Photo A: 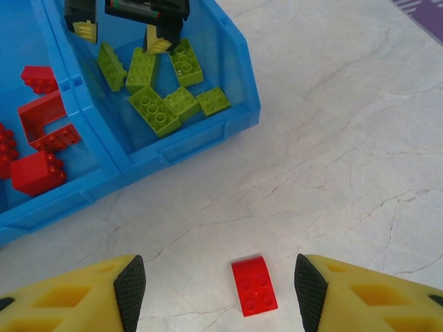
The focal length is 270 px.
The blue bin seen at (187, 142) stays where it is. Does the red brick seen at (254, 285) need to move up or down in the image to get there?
up
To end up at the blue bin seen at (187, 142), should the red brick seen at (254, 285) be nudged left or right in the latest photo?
left
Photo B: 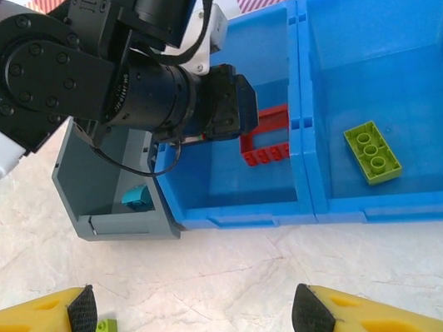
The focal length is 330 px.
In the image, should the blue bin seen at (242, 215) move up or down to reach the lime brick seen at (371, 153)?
up
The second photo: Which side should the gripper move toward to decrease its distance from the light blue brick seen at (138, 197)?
left
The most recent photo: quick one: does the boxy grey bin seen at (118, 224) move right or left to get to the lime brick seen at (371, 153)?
right
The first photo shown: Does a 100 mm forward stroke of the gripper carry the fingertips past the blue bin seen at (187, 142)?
no
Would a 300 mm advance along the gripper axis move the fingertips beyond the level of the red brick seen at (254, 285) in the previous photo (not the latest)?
yes
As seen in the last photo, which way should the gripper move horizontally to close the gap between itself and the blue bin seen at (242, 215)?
right
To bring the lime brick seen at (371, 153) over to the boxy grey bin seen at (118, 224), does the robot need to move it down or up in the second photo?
down
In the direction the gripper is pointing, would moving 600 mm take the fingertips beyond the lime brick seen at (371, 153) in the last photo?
yes
